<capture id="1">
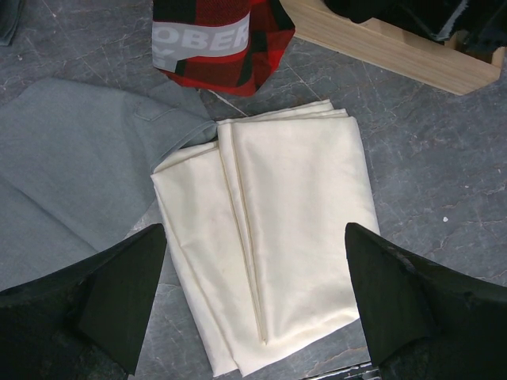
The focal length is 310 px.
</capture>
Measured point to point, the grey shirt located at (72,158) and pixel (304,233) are 9.6 inches apart.
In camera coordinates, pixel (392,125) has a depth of 14.9 inches.
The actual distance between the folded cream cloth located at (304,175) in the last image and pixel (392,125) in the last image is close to 5.6 inches.
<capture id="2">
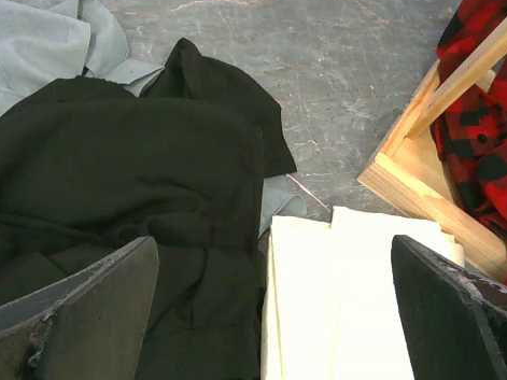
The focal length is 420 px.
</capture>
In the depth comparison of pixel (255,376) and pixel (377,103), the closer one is pixel (255,376).
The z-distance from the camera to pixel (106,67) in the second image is 18.3 inches.
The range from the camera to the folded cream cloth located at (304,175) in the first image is 12.9 inches.
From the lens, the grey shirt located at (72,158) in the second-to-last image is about 11.6 inches away.
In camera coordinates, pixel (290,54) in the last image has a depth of 22.0 inches.
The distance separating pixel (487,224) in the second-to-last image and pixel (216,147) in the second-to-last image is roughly 14.5 inches.
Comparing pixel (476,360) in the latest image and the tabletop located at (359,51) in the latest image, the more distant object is the tabletop located at (359,51) in the latest image.
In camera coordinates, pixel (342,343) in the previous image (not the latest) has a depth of 13.7 inches.
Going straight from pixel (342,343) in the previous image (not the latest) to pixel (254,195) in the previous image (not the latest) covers 7.8 inches.
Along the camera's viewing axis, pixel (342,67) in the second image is 22.3 inches out.
